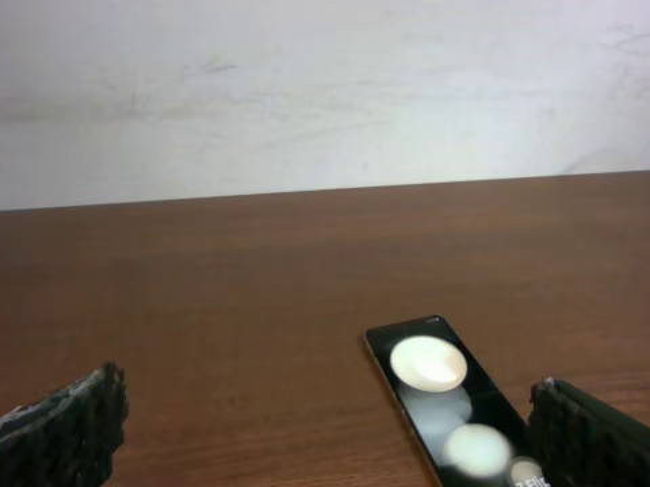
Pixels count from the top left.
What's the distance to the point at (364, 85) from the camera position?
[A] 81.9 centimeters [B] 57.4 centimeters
B
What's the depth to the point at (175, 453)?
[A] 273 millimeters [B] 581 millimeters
A
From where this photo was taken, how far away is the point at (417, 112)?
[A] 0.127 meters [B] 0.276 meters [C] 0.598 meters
C
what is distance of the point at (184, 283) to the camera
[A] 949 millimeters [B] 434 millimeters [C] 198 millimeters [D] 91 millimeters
B
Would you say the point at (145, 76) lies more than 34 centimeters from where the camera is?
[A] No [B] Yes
B
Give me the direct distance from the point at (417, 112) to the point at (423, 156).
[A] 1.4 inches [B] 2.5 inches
B
